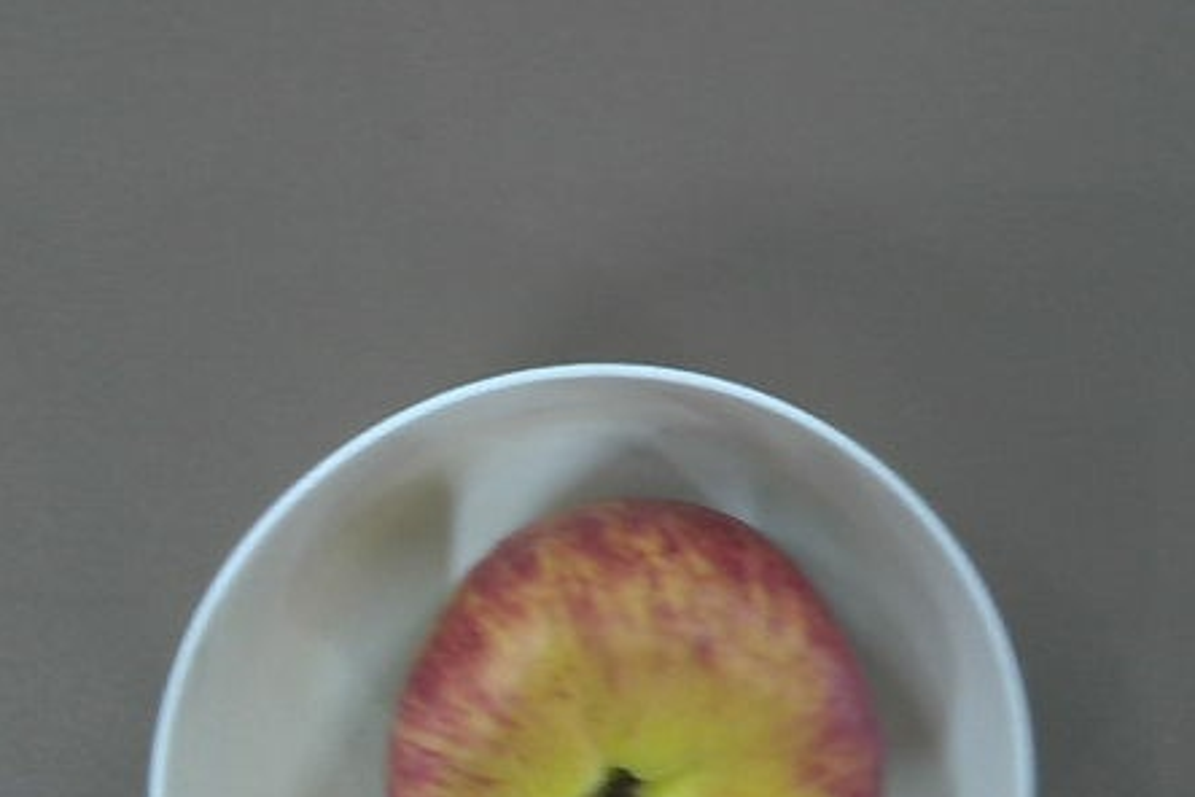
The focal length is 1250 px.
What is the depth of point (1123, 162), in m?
0.22
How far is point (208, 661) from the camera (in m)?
0.18
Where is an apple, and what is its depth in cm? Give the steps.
Position in the image: (636, 712)
Opposite edges: (402, 696), (870, 696)
Size in the image = 870 − 402 = 468 px
Physical size ≈ 7.0 cm
Distance from the camera = focal length × physical size / size in the image = 1250 × 7.0 / 468 = 18.7 cm
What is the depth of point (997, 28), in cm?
22.5
